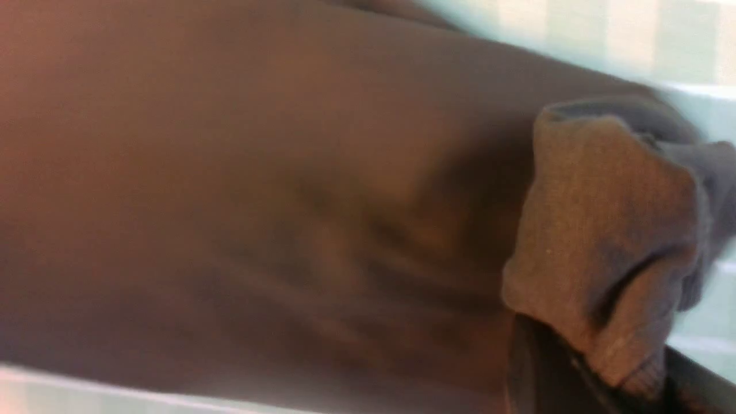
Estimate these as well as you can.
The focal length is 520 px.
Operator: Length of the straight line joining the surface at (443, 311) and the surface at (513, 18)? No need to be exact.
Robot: Around 0.13 m.
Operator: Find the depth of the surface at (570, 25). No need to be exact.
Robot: Roughly 0.23 m.
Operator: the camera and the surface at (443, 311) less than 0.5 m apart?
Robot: yes
